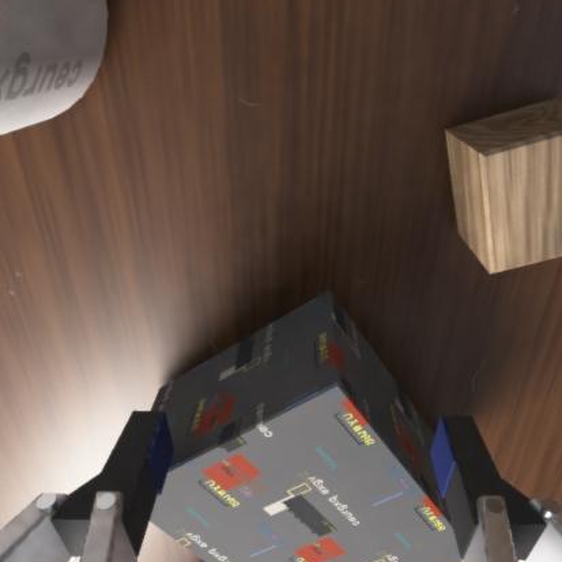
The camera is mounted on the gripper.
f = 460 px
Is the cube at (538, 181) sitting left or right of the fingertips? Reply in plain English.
Looks like right.
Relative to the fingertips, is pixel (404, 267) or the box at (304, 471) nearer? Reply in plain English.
It's the box at (304, 471).
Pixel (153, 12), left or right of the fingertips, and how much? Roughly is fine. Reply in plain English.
Around 4 cm to the left.
